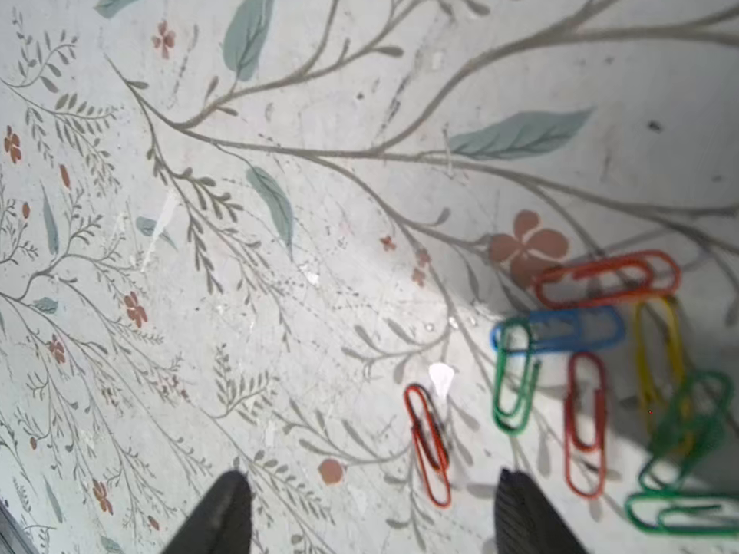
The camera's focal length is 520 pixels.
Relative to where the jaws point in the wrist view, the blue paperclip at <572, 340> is nineteen millimetres up.
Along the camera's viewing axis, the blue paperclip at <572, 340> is one hundred five millimetres out.
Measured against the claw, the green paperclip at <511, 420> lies right.
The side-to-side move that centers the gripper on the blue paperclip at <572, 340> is thirty-nine millimetres right.
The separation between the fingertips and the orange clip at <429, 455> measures forty millimetres.
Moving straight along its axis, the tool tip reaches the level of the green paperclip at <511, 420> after twenty-two millimetres.
